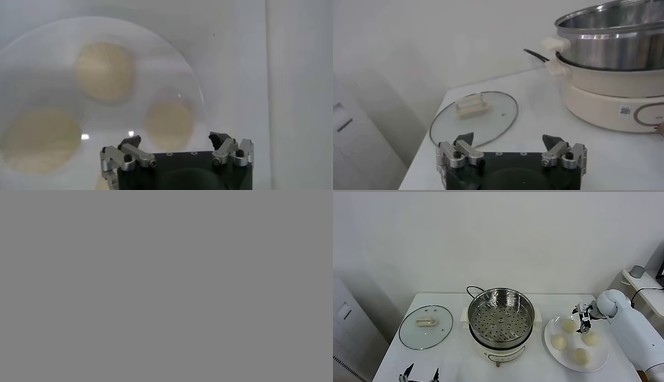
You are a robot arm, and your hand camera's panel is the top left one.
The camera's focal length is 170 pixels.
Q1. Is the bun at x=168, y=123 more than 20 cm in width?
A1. no

